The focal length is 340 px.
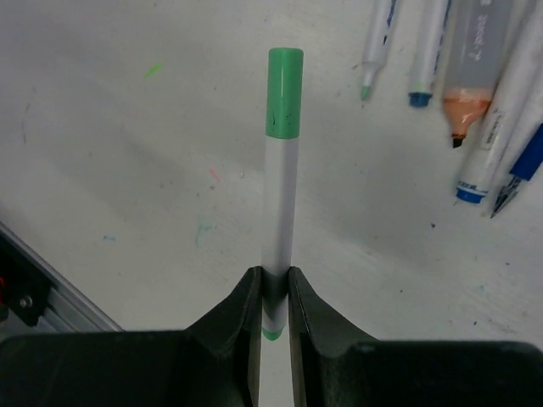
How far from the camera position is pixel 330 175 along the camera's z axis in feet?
0.725

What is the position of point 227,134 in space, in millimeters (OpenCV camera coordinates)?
(-37, -55, 246)

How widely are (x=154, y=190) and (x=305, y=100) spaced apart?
150mm

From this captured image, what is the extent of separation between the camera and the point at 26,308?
1.243ft

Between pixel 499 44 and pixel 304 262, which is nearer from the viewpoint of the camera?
pixel 499 44

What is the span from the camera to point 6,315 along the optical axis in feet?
1.367

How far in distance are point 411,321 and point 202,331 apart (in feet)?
0.577

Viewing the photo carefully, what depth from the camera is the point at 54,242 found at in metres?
0.352

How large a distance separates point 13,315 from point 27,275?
0.093 m

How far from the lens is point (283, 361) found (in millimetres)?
264

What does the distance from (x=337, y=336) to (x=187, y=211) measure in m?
0.215

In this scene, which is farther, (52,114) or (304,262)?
(52,114)

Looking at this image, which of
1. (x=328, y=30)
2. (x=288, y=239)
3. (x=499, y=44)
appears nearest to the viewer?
(x=288, y=239)

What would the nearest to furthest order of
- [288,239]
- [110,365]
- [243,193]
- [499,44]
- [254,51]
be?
[110,365], [288,239], [499,44], [254,51], [243,193]

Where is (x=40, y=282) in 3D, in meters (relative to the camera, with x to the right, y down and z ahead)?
(-0.259, 0.081, 0.359)

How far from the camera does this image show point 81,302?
351 mm

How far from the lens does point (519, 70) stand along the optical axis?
161mm

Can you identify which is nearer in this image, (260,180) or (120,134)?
(260,180)

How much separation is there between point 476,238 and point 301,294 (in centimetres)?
13.4

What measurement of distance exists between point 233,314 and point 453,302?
0.540 ft

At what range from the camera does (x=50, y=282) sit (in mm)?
367

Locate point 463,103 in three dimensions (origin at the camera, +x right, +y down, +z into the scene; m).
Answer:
(0.097, -0.055, 0.173)

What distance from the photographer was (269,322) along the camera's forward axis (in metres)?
0.146
